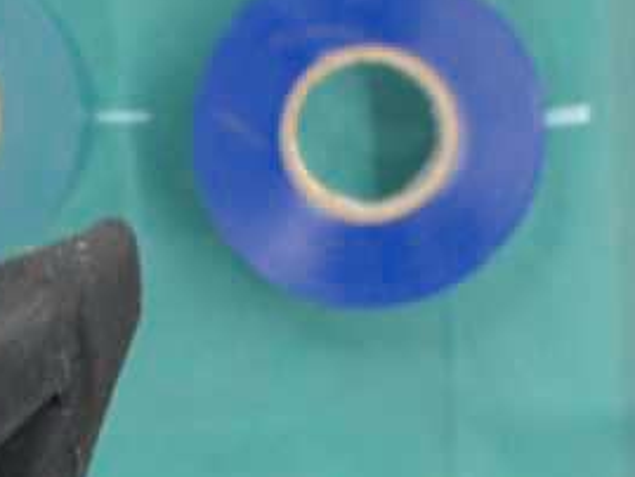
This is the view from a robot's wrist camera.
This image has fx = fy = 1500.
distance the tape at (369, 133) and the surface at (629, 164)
6.2 centimeters
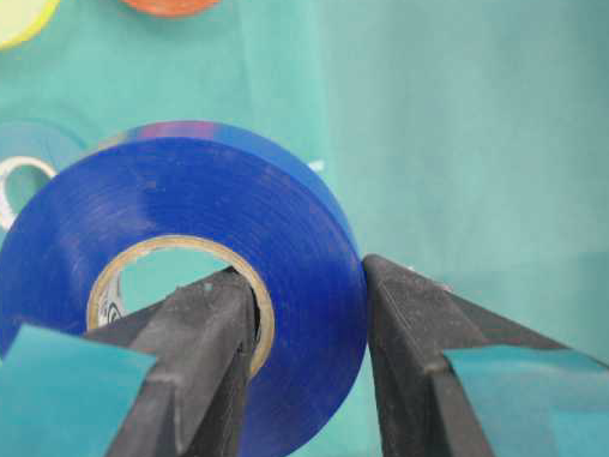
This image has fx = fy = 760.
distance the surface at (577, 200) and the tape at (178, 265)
21.9 centimeters
